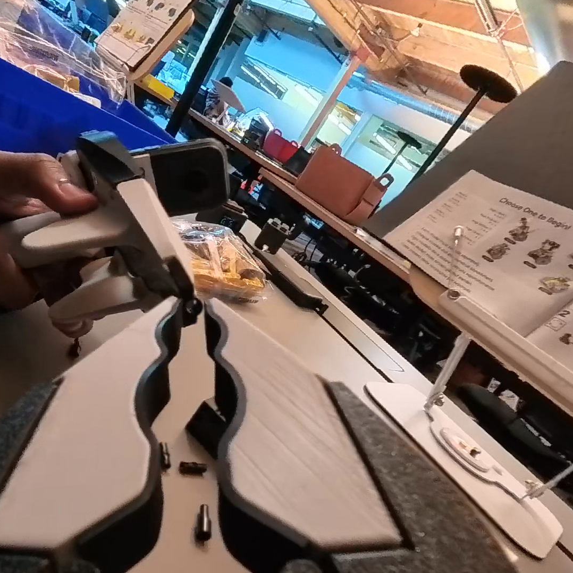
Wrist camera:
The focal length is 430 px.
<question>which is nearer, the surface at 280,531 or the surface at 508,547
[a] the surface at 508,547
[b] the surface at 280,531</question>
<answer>[b]</answer>
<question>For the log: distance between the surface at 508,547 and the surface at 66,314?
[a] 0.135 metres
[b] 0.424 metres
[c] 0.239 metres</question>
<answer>[b]</answer>
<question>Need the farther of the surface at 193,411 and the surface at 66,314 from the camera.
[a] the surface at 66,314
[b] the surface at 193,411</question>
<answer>[b]</answer>
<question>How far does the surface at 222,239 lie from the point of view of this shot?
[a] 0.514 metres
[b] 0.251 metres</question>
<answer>[a]</answer>
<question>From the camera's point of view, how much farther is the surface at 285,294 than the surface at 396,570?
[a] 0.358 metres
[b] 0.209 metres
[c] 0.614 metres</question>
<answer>[c]</answer>
